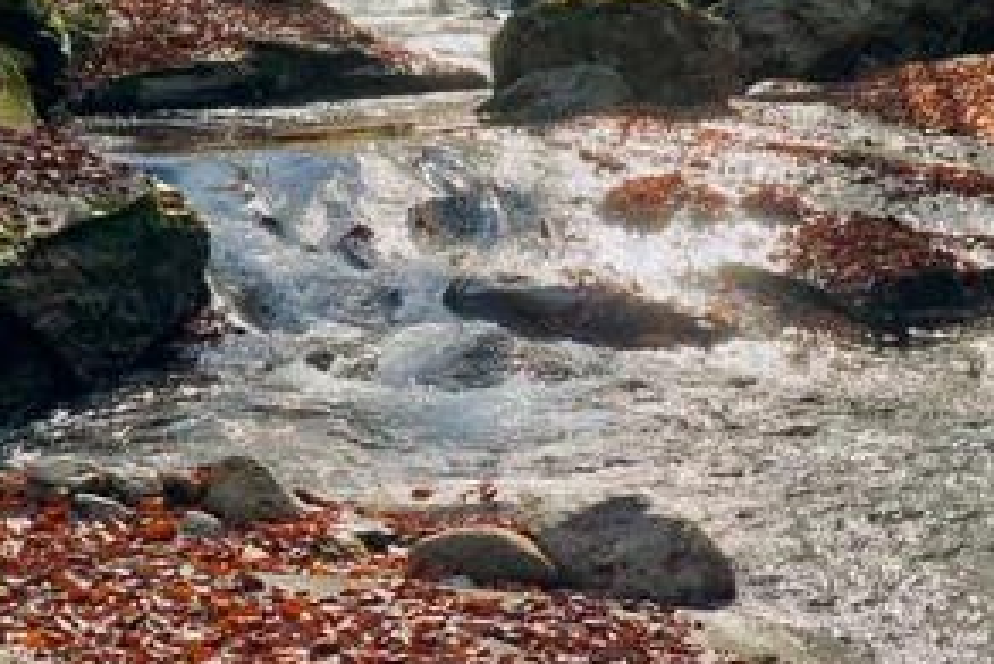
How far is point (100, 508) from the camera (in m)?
10.145
